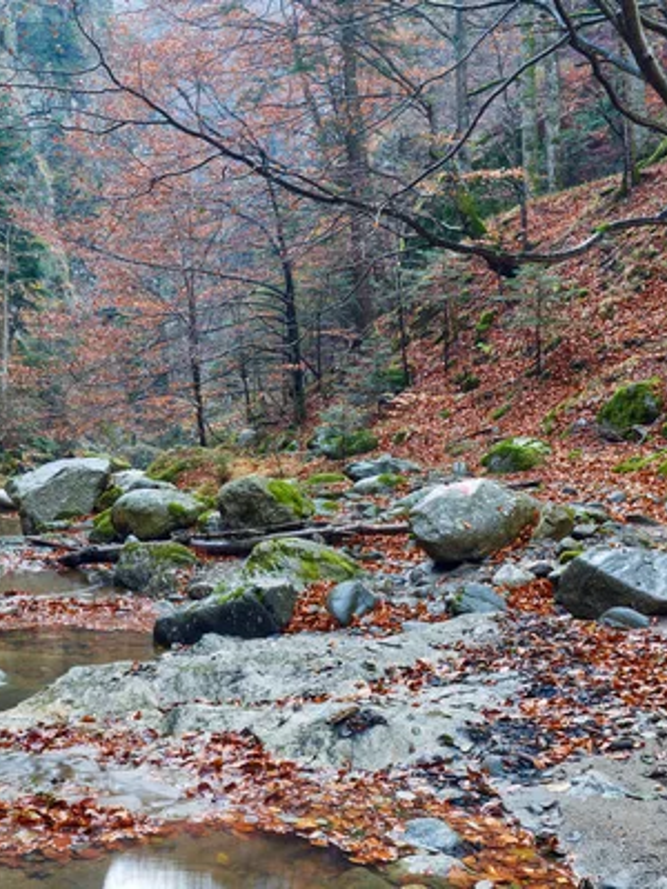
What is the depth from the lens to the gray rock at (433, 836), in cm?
355.1
